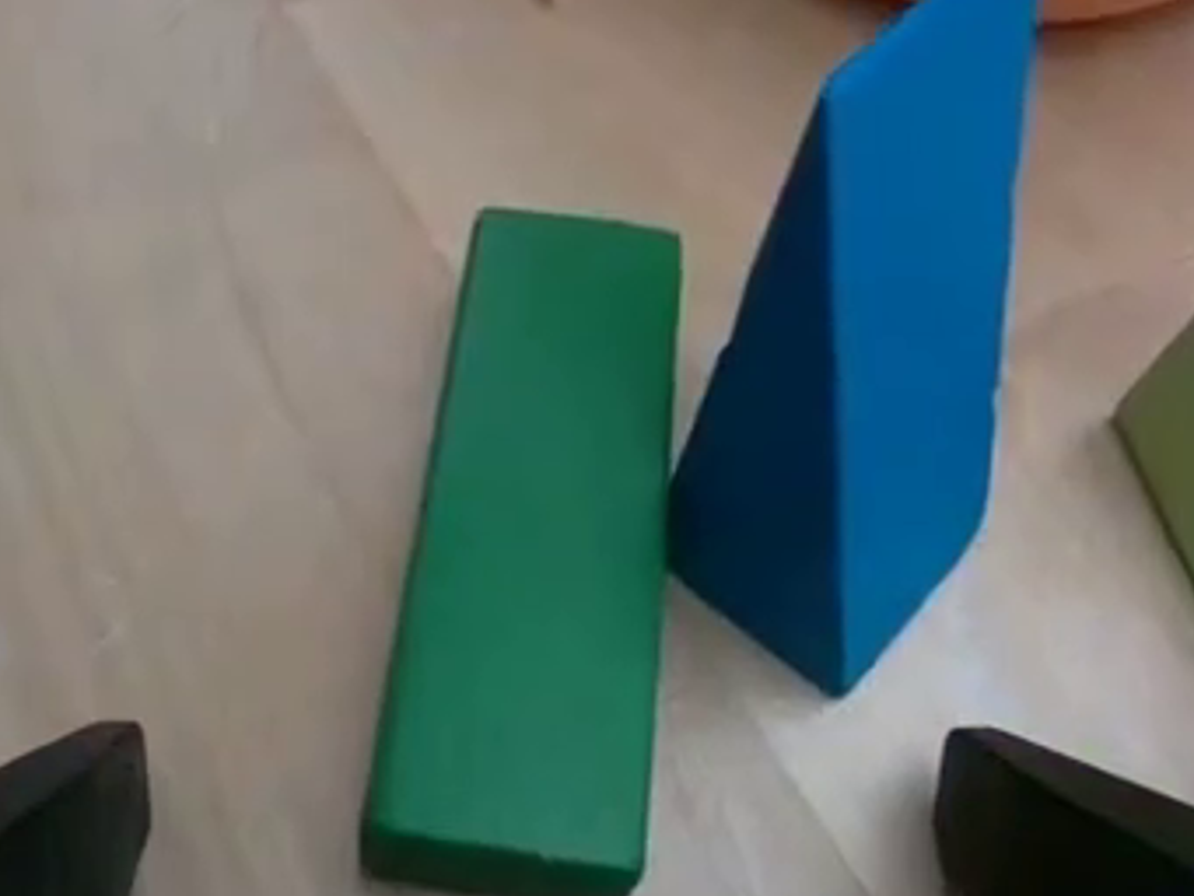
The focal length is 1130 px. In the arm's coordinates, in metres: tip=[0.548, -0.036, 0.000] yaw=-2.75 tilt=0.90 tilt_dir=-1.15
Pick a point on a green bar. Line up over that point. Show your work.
Green bar: at (533, 547)
Going straight down, the gripper lands at: (543, 759)
Offset right in the image ≈ 0.000 m
Offset up in the image ≈ 0.015 m
Image right, in the arm's axes = (cos(yaw), sin(yaw)) = (cos(-2.75), sin(-2.75)) = (-0.924, -0.382)
Image up, in the arm's axes = (-sin(yaw), cos(yaw)) = (0.382, -0.924)
Move = offset right * image right + offset up * image up = 0.000 * (-0.924, -0.382) + 0.015 * (0.382, -0.924) = (0.006, -0.014) m
New position = tip + move = (0.548, -0.036) + (0.006, -0.014) = (0.554, -0.050) m
Length of the move = sqrt(0.006^2 + (-0.014)^2) = 0.015 m
Already lined up (within 0.02 m)? 0.015 < 0.02, so yes
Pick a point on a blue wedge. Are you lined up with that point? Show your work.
Blue wedge: at (870, 355)
Going straight down, the gripper lands at: (543, 759)
Offset right in the image ≈ 0.027 m
Offset up in the image ≈ 0.023 m
Image right, in the arm's axes = (cos(yaw), sin(yaw)) = (cos(-2.75), sin(-2.75)) = (-0.924, -0.382)
Image up, in the arm's axes = (-sin(yaw), cos(yaw)) = (0.382, -0.924)
Move = offset right * image right + offset up * image up = 0.027 * (-0.924, -0.382) + 0.023 * (0.382, -0.924) = (-0.016, -0.032) m
New position = tip + move = (0.548, -0.036) + (-0.016, -0.032) = (0.532, -0.068) m
Length of the move = sqrt((-0.016)^2 + (-0.032)^2) = 0.036 m
Lined up (within 0.02 m)? 0.036 >= 0.02, so no
